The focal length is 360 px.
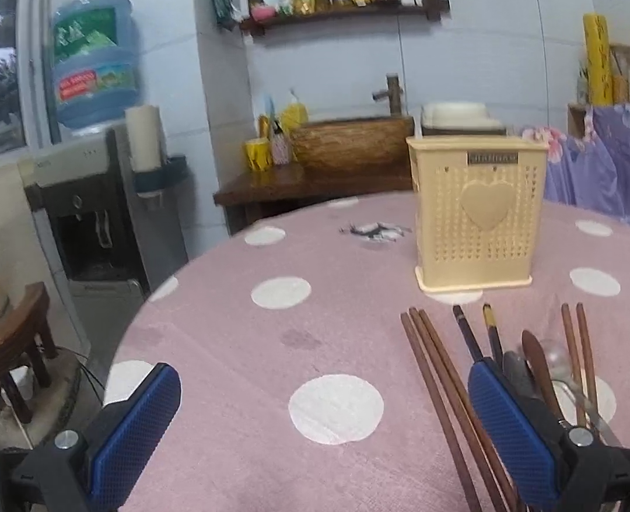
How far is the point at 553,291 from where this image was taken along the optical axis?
0.328m

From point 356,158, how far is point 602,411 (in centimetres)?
84.7

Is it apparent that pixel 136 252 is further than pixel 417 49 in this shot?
No

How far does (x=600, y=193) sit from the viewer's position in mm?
779

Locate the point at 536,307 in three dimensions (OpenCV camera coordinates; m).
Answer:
(0.223, 0.051, 0.308)

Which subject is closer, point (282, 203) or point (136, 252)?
point (136, 252)

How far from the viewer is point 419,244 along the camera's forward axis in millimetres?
367

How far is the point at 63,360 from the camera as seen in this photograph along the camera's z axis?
0.493 m

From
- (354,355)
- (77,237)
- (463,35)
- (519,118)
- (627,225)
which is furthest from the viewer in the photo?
(519,118)

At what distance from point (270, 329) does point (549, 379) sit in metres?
0.252

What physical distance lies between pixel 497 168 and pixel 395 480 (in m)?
0.277

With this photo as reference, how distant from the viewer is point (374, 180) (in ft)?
2.956

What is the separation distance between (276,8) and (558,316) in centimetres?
128.7

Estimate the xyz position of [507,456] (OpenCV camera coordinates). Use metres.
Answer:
(0.050, 0.052, 0.073)

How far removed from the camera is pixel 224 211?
1.072 m

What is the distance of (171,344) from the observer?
1.097 feet

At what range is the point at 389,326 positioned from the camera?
323mm

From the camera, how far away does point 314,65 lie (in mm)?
1212

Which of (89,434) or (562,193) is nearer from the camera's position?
(89,434)

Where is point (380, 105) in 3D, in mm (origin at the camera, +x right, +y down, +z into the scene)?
(243, -563, 1243)

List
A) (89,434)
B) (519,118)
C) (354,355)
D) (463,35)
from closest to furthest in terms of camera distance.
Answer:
1. (89,434)
2. (354,355)
3. (463,35)
4. (519,118)

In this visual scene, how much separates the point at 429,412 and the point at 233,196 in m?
0.864

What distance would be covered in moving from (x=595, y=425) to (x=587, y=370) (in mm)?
60
